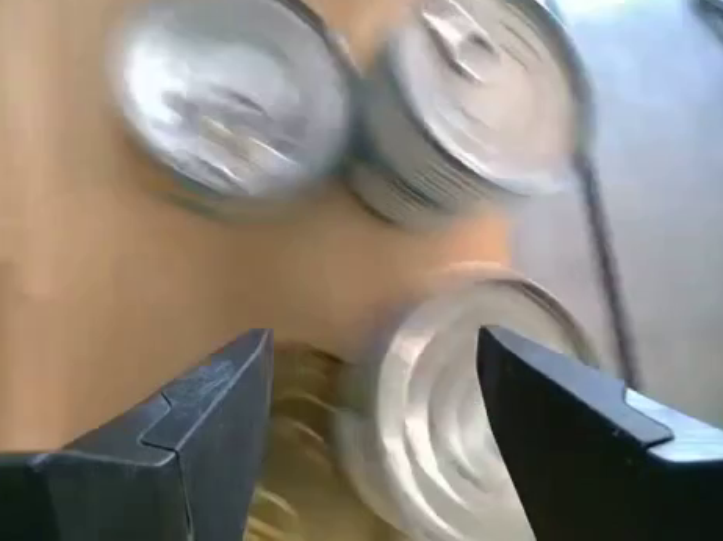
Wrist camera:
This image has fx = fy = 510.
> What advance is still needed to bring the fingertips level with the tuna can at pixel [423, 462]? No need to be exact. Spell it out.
seventy-one millimetres
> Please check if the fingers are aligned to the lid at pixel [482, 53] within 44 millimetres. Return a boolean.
false
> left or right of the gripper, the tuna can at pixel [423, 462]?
right
